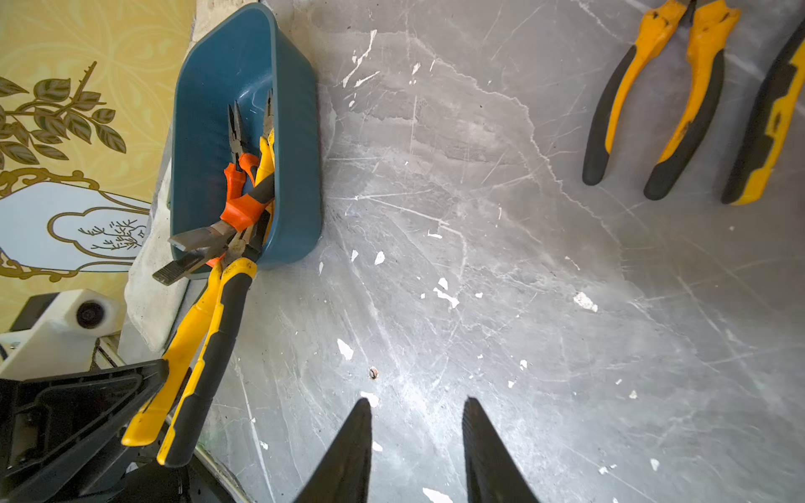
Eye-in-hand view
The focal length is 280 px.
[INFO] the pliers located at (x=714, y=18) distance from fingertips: 25.7 centimeters
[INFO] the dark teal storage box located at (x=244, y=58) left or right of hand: Left
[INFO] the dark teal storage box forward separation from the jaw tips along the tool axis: 31.2 centimeters
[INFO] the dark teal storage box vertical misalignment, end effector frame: Up: 12.9 centimeters
